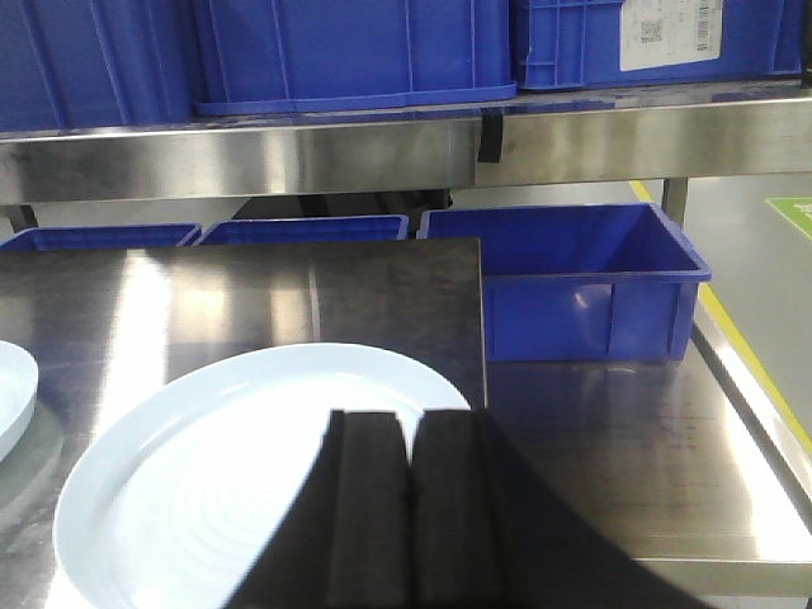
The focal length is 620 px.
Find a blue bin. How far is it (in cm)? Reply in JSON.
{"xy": [277, 56], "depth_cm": 67.9}
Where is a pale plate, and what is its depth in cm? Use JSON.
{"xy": [173, 501], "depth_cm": 29.3}
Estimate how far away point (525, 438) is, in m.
0.998
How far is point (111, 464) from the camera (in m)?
0.300
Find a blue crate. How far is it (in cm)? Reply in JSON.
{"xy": [588, 282], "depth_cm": 101.9}
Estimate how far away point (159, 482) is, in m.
0.303
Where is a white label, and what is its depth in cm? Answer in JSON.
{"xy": [664, 32], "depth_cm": 65.8}
